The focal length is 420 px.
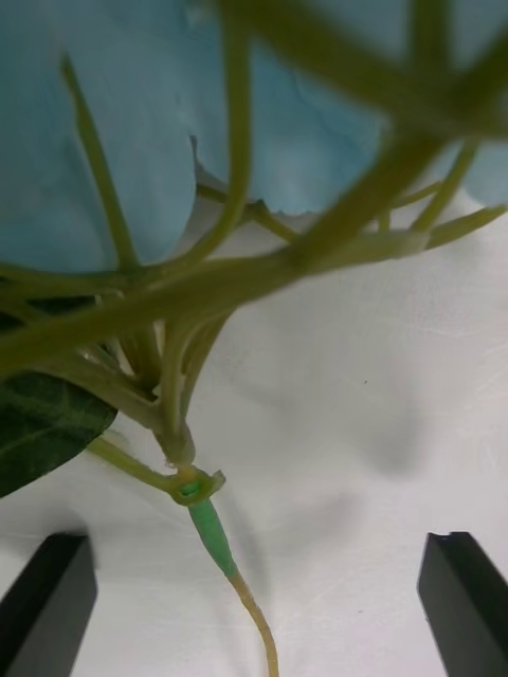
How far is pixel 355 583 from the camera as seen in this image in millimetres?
135

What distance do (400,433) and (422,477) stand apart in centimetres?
2.0

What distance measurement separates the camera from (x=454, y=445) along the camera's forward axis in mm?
115

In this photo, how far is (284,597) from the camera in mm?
129

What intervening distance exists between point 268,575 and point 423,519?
0.051 metres

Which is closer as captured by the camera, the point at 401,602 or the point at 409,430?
the point at 409,430

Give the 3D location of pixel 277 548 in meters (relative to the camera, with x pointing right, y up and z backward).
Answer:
(0.008, -0.058, -0.116)

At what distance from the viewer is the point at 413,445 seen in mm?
110

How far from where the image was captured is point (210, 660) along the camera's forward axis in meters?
0.136

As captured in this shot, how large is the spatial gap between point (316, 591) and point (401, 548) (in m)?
0.030

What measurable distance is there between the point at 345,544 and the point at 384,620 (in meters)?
0.057

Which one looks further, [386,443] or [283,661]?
[283,661]

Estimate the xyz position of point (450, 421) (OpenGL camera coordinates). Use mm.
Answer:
(54, -22, -111)

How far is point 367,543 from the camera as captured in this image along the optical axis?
126mm

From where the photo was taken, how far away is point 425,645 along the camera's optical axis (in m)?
0.173

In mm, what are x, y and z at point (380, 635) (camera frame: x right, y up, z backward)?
(50, -113, -157)

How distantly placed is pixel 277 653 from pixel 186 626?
0.045 m

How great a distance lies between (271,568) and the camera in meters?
0.120

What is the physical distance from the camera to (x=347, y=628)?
14.9 centimetres
